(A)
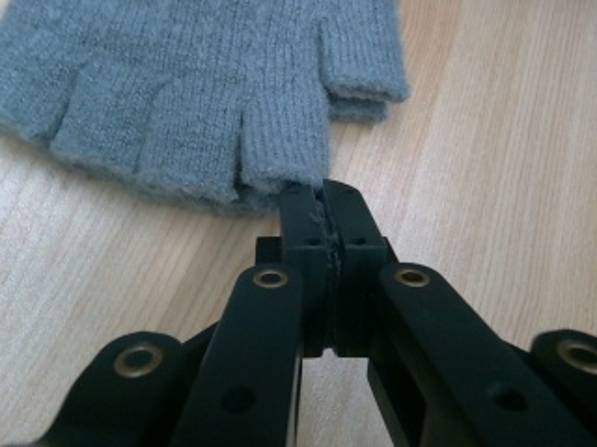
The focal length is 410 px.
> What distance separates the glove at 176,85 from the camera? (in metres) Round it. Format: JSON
{"result_m": 0.12}
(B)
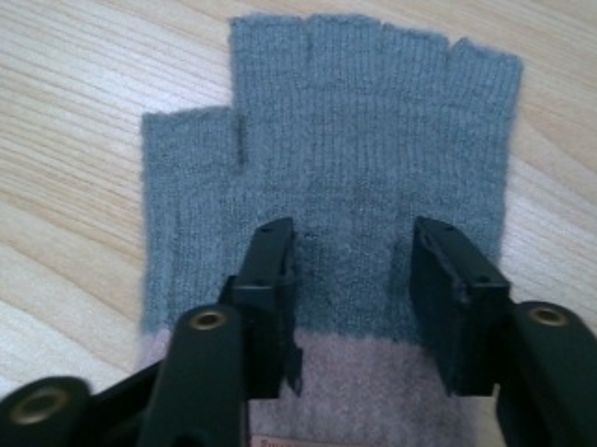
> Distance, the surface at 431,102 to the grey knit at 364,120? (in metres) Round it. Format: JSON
{"result_m": 0.02}
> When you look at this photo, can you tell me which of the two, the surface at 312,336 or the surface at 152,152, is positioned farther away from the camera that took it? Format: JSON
{"result": "surface at 152,152"}
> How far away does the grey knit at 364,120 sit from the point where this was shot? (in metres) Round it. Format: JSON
{"result_m": 0.11}
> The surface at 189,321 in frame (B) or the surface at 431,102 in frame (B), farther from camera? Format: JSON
{"result": "surface at 431,102 in frame (B)"}
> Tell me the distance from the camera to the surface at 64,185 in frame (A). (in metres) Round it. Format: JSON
{"result_m": 0.11}
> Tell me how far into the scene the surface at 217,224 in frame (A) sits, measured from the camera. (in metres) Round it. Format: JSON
{"result_m": 0.12}
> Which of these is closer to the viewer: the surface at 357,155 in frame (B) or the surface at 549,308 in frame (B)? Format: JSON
{"result": "surface at 549,308 in frame (B)"}
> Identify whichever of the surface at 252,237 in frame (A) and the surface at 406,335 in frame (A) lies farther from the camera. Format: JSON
{"result": "surface at 252,237 in frame (A)"}
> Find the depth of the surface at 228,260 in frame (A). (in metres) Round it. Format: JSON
{"result_m": 0.12}
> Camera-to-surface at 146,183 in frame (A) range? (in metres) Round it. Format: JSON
{"result_m": 0.11}
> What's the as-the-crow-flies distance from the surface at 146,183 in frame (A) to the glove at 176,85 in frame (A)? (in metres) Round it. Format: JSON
{"result_m": 0.03}
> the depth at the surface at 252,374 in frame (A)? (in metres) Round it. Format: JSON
{"result_m": 0.05}
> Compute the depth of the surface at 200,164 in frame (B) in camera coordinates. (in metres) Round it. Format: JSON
{"result_m": 0.11}
